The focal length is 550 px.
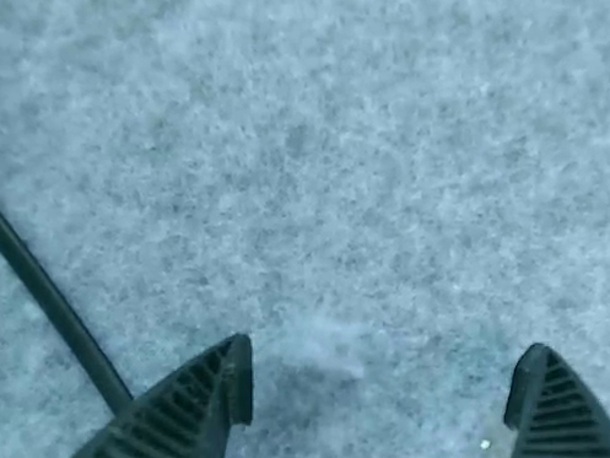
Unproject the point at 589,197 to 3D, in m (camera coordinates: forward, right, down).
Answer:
(0.123, 0.063, -0.007)

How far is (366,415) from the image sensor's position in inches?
4.83

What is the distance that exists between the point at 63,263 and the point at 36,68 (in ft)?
0.144

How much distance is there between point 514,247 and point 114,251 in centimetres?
8.9

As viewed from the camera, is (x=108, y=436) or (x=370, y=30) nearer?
(x=108, y=436)

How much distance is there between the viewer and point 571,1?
0.407ft

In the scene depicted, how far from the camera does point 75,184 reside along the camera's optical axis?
0.124 metres

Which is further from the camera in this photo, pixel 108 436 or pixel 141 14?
pixel 141 14

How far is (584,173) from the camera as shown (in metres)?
0.123

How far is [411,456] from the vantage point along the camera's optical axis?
12.2 cm

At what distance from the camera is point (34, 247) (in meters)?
0.124

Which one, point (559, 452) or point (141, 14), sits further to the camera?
point (141, 14)

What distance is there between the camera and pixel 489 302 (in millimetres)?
123

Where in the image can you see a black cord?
(3, 237)

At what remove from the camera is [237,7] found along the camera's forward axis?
0.124 m

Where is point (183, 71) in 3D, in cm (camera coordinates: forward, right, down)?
(12.4, -2.7, -3.5)

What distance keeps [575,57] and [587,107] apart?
0.45 inches

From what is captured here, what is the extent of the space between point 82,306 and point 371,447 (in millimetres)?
72
